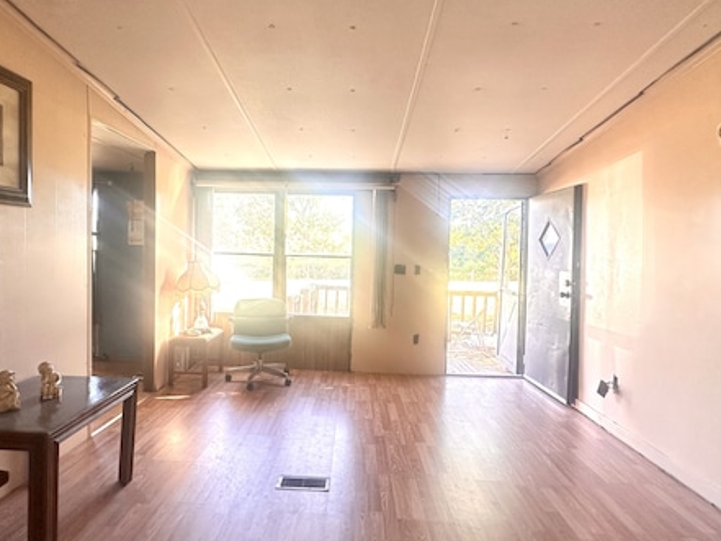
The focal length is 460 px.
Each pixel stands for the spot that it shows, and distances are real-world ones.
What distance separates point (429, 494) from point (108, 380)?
1908mm

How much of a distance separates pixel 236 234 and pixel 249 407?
2370 millimetres

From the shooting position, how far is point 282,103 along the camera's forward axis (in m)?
3.26

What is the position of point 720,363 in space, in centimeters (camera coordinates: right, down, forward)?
(192, 50, 261)

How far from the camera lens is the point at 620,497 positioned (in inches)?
105

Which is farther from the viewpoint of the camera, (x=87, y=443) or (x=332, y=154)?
(x=332, y=154)

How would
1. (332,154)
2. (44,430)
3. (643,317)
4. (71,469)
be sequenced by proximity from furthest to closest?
(332,154)
(643,317)
(71,469)
(44,430)

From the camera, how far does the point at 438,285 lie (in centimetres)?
548

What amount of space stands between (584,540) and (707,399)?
114 cm

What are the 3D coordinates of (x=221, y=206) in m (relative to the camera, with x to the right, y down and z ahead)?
(-1.75, -0.79, 5.54)

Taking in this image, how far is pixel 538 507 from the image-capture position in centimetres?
251

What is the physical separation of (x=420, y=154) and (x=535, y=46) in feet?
7.20

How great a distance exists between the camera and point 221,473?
8.92 feet

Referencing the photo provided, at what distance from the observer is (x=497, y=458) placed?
3.13 m

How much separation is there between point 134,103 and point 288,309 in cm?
296

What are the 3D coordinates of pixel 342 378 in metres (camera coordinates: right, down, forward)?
(-0.22, 1.22, 5.16)

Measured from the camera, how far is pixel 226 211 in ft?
18.2

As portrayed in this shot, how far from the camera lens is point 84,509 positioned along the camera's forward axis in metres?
2.26

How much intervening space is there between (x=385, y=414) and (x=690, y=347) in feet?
7.20

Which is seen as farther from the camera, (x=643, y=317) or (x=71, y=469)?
(x=643, y=317)

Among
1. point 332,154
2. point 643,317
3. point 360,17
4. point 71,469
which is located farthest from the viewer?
point 332,154

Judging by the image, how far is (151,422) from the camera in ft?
11.5

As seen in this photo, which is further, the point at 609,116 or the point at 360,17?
the point at 609,116
